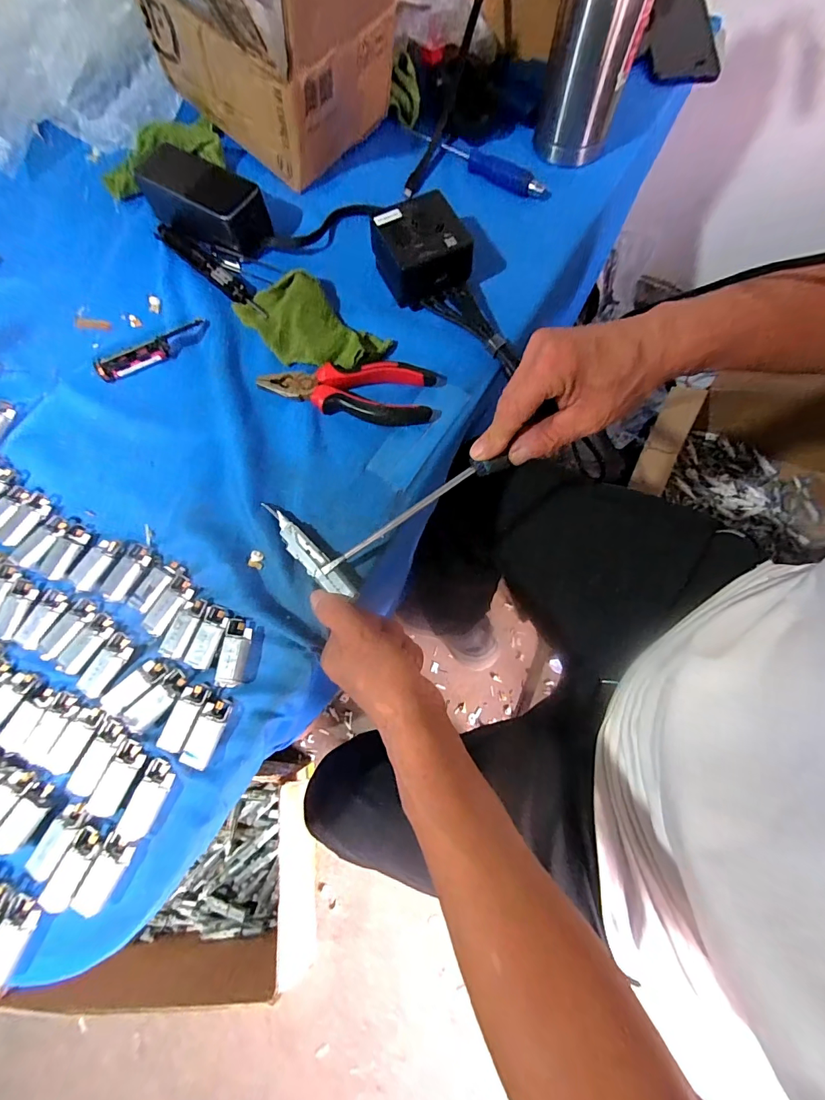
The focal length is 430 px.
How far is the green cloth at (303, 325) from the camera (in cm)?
40.5
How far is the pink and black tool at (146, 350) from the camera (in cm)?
40.2
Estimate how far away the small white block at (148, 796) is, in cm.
29.6
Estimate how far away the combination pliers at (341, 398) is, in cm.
38.2
